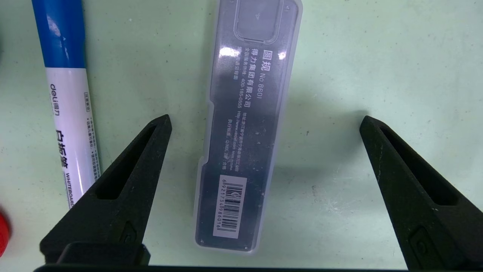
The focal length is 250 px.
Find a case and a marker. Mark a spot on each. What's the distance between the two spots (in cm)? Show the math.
Case: at (245, 151), depth ≈ 11.1 cm
Marker: at (69, 113), depth ≈ 10.8 cm
Gap in the image plane ≈ 8.0 cm
Depth gap = 11.1 - 10.8 = 0.3 cm
Total distance = √(gap in the image plane² + depth gap²) = √(8.0² + 0.3²) = 8.0 cm
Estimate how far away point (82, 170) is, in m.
0.116
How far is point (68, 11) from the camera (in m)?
0.100
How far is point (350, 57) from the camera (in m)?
0.112
